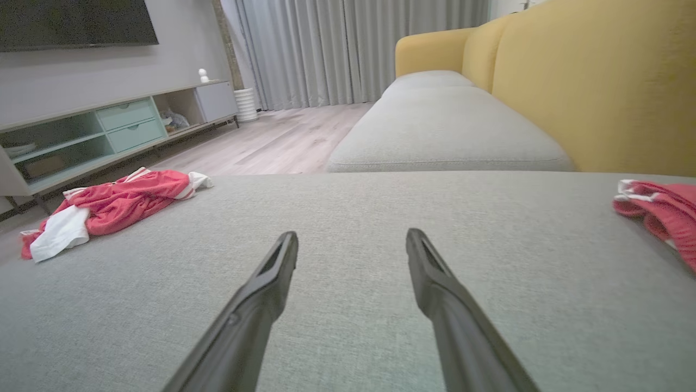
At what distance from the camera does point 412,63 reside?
2527 millimetres

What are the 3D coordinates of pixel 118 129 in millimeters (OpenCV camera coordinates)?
(-1609, -617, 1820)

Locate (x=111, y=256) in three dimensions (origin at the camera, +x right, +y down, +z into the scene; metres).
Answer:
(-0.286, 0.046, 0.316)

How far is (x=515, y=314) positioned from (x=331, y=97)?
3.957 meters

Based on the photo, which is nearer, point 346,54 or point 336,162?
point 336,162

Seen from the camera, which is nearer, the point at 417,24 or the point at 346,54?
the point at 417,24

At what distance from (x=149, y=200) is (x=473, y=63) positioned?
82.87 inches

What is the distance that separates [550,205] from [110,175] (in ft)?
8.668

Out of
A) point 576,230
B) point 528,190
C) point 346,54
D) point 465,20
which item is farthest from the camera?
point 346,54

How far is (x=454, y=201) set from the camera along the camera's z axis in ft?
1.046

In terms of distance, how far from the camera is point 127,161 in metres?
2.247

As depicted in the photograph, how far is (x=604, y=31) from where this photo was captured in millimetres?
486

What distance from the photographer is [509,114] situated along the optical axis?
30.10 inches

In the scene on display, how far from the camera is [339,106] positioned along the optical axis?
3.634 meters

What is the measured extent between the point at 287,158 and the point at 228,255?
1.672 m

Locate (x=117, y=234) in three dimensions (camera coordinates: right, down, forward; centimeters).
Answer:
(-31.9, 2.2, 36.2)

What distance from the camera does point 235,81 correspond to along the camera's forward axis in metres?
3.189

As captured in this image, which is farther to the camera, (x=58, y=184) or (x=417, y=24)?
(x=417, y=24)

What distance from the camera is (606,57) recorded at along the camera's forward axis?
48.2 centimetres

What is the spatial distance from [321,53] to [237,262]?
3890 mm

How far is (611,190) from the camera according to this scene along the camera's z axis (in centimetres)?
31.5

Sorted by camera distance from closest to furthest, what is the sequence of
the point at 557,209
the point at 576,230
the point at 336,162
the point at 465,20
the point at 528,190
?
the point at 576,230 < the point at 557,209 < the point at 528,190 < the point at 336,162 < the point at 465,20

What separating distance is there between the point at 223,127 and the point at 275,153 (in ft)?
5.530
